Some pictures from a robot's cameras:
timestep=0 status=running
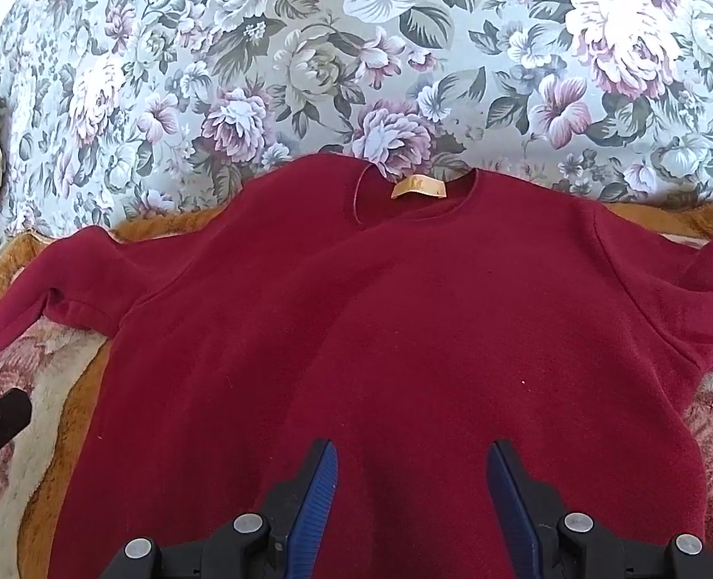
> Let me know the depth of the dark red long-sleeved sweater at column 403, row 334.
From where the picture was taken, the dark red long-sleeved sweater at column 403, row 334 is about 19.0 centimeters away.
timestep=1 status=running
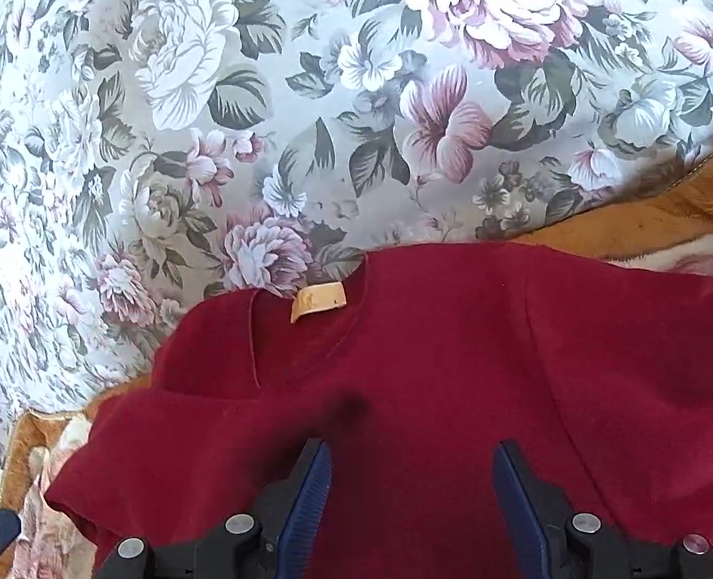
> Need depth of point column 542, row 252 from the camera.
Seen from the camera, point column 542, row 252 lies at a depth of 18.9 centimeters.
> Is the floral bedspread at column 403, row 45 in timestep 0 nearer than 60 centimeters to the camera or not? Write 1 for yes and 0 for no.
1
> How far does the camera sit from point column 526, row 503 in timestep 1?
The depth of point column 526, row 503 in timestep 1 is 7.2 centimeters.
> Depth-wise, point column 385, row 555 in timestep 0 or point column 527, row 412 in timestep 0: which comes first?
Of the two, point column 385, row 555 in timestep 0 and point column 527, row 412 in timestep 0, the one nearest the camera is point column 385, row 555 in timestep 0.
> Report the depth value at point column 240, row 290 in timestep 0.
Measured from the camera, point column 240, row 290 in timestep 0 is 25.0 centimeters away.
